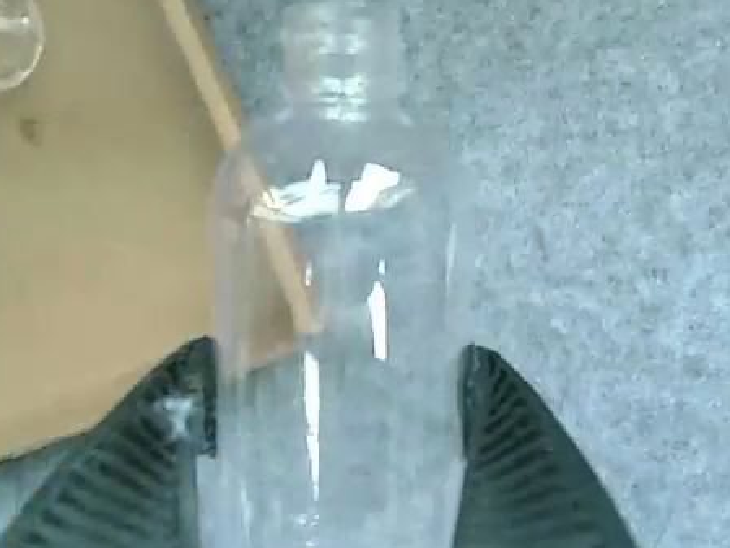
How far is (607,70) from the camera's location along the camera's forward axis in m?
0.234

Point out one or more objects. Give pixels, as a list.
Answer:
- clear bottle (342, 212)

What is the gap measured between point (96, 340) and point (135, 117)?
0.253 ft

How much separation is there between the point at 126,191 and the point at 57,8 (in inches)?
2.46

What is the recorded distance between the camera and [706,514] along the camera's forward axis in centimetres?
25.7

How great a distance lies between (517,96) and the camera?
0.236m

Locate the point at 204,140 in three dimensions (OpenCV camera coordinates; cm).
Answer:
(-5.3, -4.4, 24.0)

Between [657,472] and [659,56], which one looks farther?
[657,472]

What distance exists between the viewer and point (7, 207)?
0.247 meters

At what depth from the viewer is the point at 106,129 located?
9.49 inches

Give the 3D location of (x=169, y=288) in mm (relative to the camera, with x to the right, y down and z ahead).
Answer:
(-66, 5, 249)

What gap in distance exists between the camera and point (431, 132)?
239 mm

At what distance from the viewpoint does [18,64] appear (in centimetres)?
23.8

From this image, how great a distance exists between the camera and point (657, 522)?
0.258m

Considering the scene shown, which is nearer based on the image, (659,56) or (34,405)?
(659,56)

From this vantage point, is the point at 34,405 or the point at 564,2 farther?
the point at 34,405

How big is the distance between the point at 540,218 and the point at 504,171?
2.0cm

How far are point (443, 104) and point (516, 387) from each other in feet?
0.465
